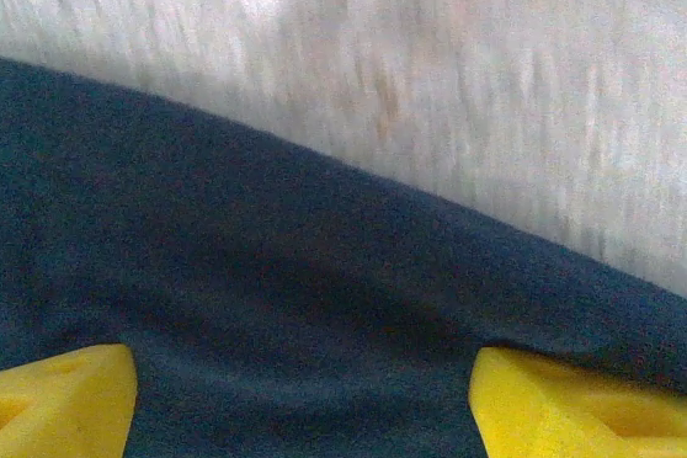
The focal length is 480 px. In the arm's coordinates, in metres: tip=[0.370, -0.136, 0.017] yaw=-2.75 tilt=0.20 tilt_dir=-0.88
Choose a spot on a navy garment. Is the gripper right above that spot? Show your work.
Navy garment: pixel (305, 305)
Spot straight below the gripper: (306, 369)
Offset right in the image ≈ 0.000 m
Offset up in the image ≈ 0.014 m
Image right, in the arm's axes = (cos(yaw), sin(yaw)) = (cos(-2.75), sin(-2.75)) = (-0.924, -0.382)
Image up, in the arm's axes = (-sin(yaw), cos(yaw)) = (0.382, -0.924)
Move = offset right * image right + offset up * image up = 0.000 * (-0.924, -0.382) + 0.014 * (0.382, -0.924) = (0.005, -0.013) m
New position = tip + move = (0.370, -0.136) + (0.005, -0.013) = (0.375, -0.149) m
Distance to move = sqrt(0.005^2 + (-0.013)^2) = 0.014 m
Lined up (within 0.02 m)? 0.014 < 0.02, so yes
